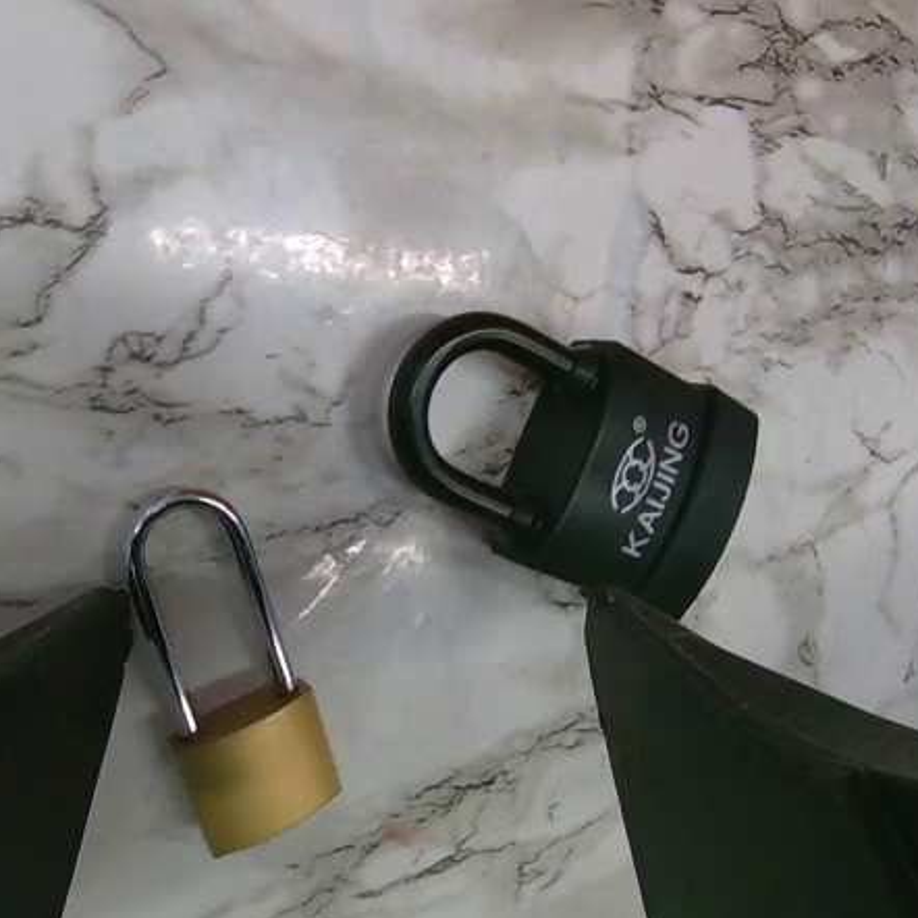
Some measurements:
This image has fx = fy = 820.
Shifting the small brass padlock at <254, 765> which way, right or left in the camera view, would widen the horizontal gap between it and the black padlock at <628, 474>?
Left.
To nest the small brass padlock at <254, 765> onto the black padlock at <628, 474>, which horizontal direction must the small brass padlock at <254, 765> move as the camera sees it: left or right?
Right.
If the photo is revealed on screen with an upward wipe, which of the black padlock at <628, 474> or the small brass padlock at <254, 765> shows up first?
The small brass padlock.
